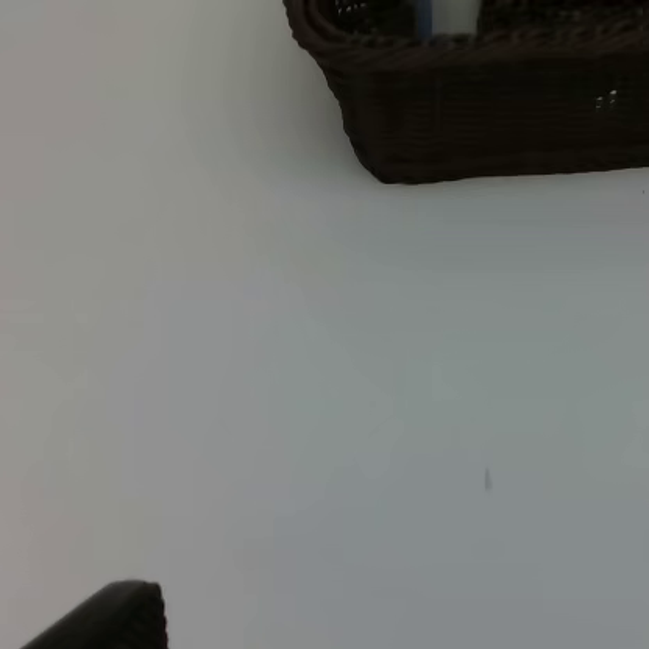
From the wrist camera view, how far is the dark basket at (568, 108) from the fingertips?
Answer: 413 mm
